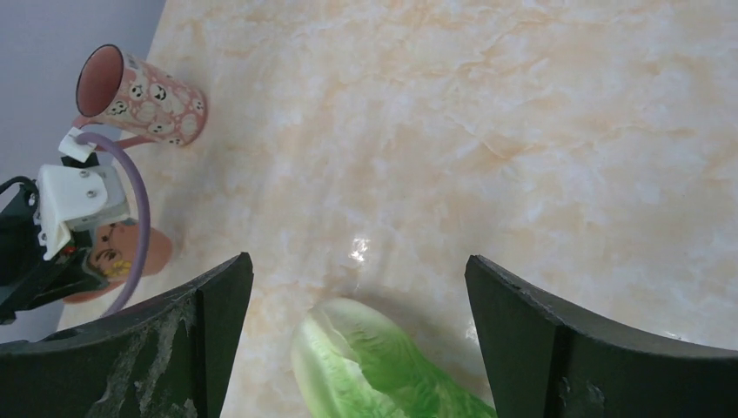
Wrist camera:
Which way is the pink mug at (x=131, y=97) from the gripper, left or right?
Pretty sure it's left.
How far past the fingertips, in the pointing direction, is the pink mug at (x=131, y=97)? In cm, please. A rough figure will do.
Approx. 28 cm.
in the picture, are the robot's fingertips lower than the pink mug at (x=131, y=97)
Yes.
